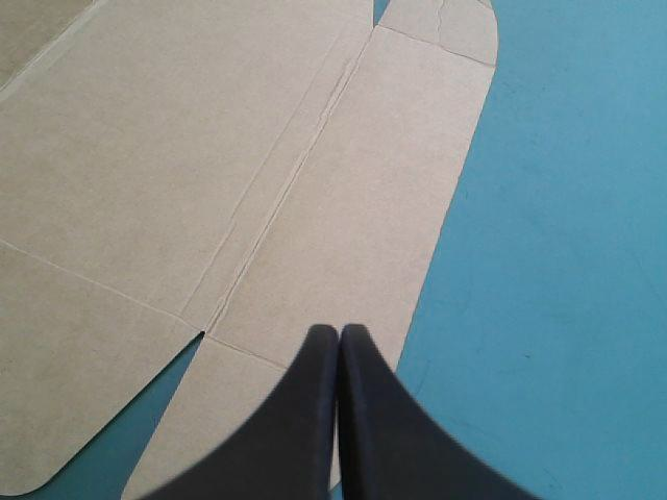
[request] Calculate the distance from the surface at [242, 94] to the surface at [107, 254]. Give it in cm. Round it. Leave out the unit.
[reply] 14
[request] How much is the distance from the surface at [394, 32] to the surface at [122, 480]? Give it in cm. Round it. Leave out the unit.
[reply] 35
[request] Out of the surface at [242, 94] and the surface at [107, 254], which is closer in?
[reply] surface at [107, 254]
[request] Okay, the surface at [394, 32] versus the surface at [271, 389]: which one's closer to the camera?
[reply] surface at [271, 389]
